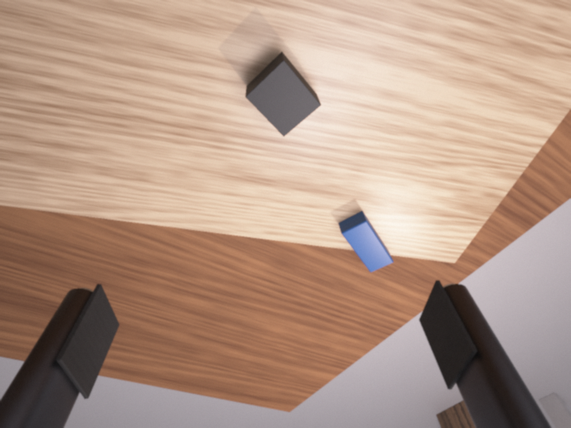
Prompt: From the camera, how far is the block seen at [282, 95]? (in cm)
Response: 26.8 cm

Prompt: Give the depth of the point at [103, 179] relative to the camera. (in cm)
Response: 33.8 cm

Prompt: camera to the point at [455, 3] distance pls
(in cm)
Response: 26.1 cm

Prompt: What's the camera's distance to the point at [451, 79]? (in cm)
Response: 29.7 cm

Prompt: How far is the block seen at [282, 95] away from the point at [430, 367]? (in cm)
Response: 217.9 cm

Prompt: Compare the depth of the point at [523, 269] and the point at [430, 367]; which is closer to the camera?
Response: The point at [523, 269]

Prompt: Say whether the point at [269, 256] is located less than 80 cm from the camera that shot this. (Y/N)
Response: Y

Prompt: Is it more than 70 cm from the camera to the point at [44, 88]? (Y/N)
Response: N

